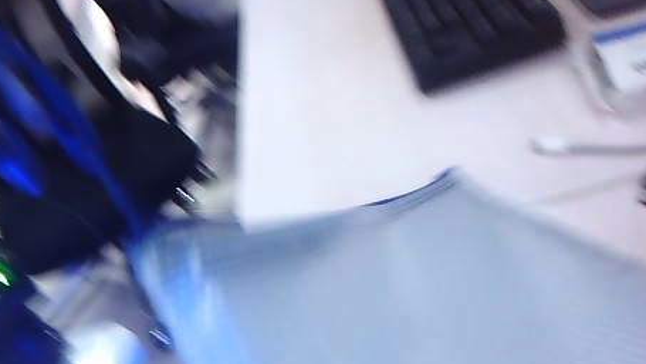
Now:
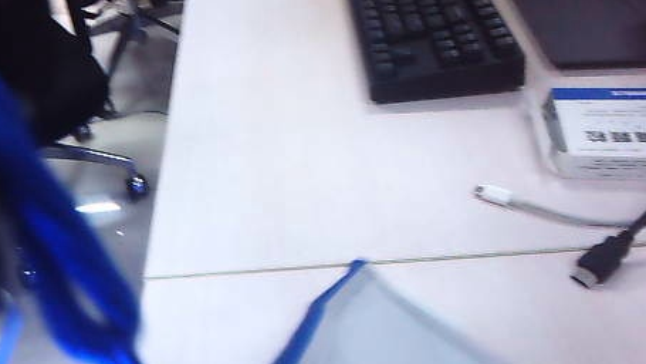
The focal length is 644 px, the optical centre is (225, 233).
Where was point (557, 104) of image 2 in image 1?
[599, 48]
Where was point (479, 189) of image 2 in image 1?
[535, 144]
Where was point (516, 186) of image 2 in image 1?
[572, 134]
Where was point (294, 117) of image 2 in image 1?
[352, 126]
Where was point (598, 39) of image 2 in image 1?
out of view
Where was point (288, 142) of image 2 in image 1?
[350, 149]
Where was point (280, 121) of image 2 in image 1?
[340, 133]
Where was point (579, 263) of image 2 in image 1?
out of view
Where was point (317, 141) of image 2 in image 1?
[376, 141]
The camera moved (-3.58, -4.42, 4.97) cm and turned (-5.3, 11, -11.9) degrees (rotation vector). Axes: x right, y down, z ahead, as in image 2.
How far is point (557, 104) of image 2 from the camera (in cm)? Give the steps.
In image 1: (599, 48)
Lens distortion: small
With the camera's turn undone = (599, 48) rotated by (5.3, -11, 11.9) degrees = (489, 67)
Shift in x = 489 - 557 = -68 px
Pixels from centre = 489 - 225 = 264 px
Depth = (focal length * move right - pixels from centre * move ahead) / shift = (644 * (-3.58) - 264 * 4.97) / (-68) = (-2305.52 - 1312.08) / (-68) = -3617.6 / (-68) = 53.2 cm
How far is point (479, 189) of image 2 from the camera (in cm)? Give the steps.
In image 1: (535, 144)
Lens distortion: small
With the camera's turn undone = (535, 144) rotated by (5.3, -11, 11.9) degrees = (414, 141)
Shift in x = 414 - 479 = -65 px
Pixels from centre = 414 - 225 = 189 px
Depth = (focal length * move right - pixels from centre * move ahead) / shift = (644 * (-3.58) - 189 * 4.97) / (-65) = (-2305.52 - 939.33) / (-65) = -3244.85 / (-65) = 49.9 cm
